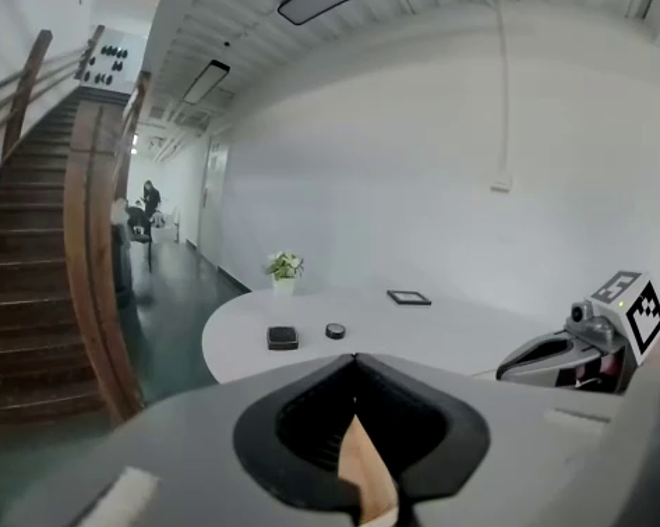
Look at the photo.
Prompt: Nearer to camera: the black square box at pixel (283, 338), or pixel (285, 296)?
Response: black square box at pixel (283, 338)

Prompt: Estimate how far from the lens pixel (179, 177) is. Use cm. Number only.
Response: 407.1

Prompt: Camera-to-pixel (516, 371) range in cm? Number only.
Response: 14.5

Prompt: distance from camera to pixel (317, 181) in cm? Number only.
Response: 152.7

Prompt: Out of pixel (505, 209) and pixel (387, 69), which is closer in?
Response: pixel (505, 209)

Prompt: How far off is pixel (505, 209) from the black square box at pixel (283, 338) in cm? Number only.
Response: 103.9

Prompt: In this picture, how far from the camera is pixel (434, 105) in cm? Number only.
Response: 91.2

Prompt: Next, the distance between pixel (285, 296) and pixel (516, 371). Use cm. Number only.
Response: 63.7

